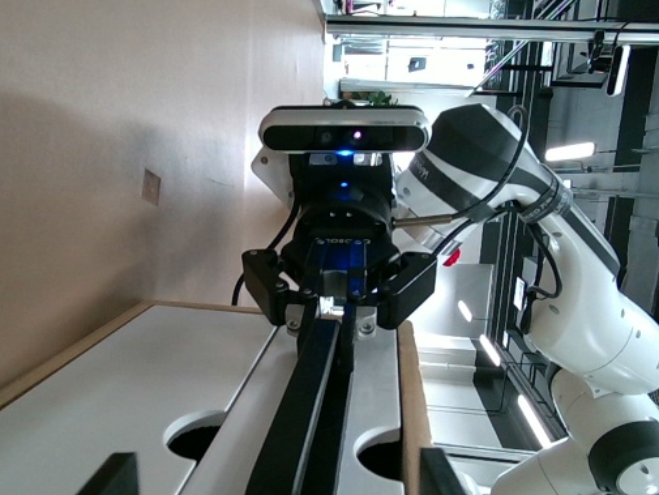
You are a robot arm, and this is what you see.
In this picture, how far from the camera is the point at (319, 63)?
I'd estimate 52.0 inches.
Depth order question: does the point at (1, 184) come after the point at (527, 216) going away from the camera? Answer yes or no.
No.
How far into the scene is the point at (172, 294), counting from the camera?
About 17.4 inches from the camera.
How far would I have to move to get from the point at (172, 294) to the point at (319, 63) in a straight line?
I'd say 40.3 inches.
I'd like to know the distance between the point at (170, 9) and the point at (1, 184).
Looks like 9.3 inches.
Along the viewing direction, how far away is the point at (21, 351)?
I'd say 9.8 inches.
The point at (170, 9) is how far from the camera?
The camera is 15.9 inches from the point at (170, 9).
